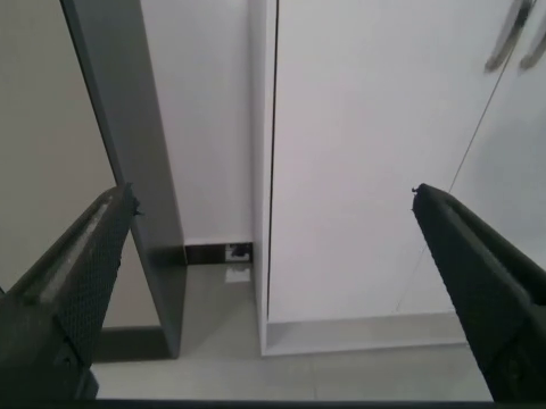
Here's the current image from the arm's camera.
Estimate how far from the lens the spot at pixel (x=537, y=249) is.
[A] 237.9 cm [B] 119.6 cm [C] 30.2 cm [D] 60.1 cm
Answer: D
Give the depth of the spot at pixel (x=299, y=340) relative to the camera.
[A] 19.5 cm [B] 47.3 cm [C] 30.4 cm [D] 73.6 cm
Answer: D
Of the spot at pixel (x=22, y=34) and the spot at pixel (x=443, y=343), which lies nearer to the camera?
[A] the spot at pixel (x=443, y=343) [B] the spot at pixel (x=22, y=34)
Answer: B
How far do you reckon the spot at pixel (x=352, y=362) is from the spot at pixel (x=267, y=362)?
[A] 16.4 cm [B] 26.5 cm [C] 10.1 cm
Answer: A
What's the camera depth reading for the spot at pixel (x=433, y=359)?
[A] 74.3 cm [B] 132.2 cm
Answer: A
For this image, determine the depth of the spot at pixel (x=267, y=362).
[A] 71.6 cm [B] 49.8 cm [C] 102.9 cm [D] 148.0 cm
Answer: A
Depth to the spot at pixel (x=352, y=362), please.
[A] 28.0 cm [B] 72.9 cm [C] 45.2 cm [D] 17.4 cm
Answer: B
